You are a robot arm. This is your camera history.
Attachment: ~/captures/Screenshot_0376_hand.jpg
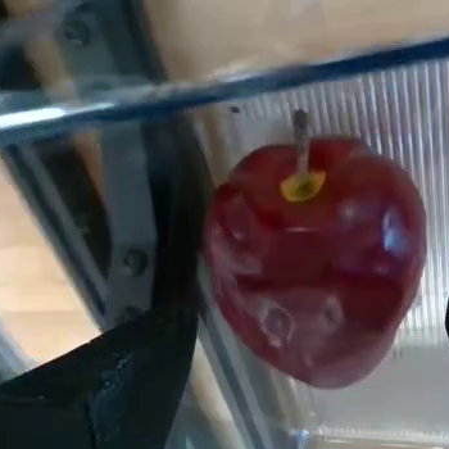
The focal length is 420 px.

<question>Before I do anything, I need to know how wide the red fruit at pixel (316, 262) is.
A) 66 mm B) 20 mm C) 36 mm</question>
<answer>A) 66 mm</answer>
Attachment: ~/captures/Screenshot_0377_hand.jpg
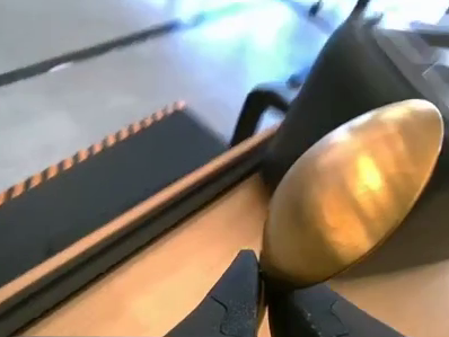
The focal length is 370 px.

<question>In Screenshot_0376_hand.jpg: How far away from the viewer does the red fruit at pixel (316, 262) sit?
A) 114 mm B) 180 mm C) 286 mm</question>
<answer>A) 114 mm</answer>
